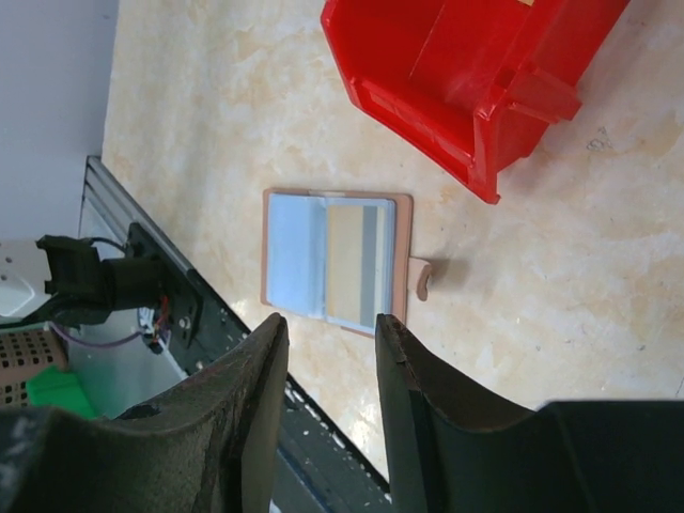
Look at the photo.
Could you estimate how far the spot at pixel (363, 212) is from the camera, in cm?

It's about 32 centimetres away.

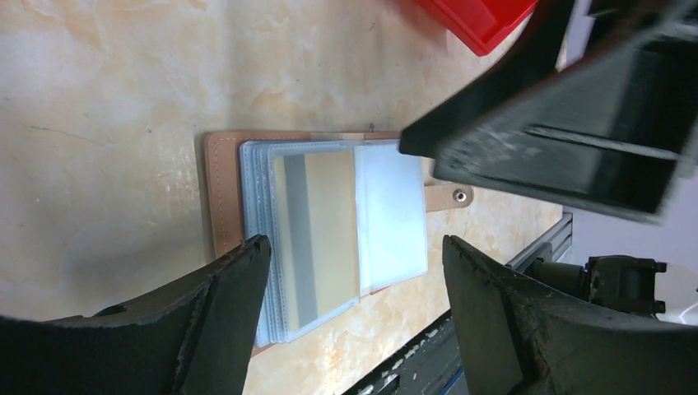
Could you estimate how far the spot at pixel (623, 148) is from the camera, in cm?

It's about 12 centimetres away.

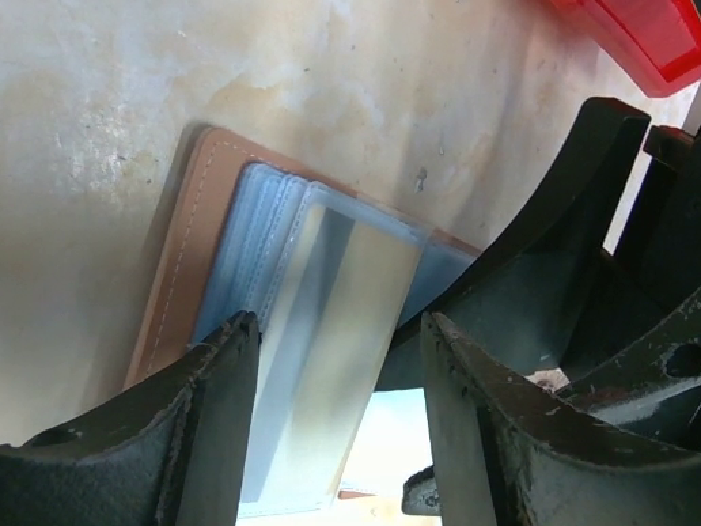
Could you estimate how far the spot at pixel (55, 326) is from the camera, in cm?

It's about 12 centimetres away.

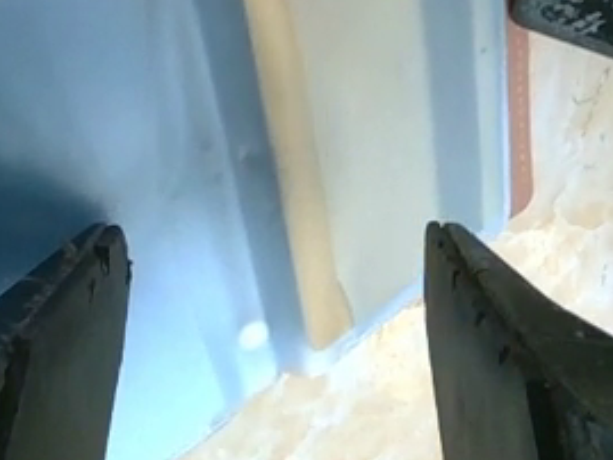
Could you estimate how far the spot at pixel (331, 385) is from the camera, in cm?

It's about 22 centimetres away.

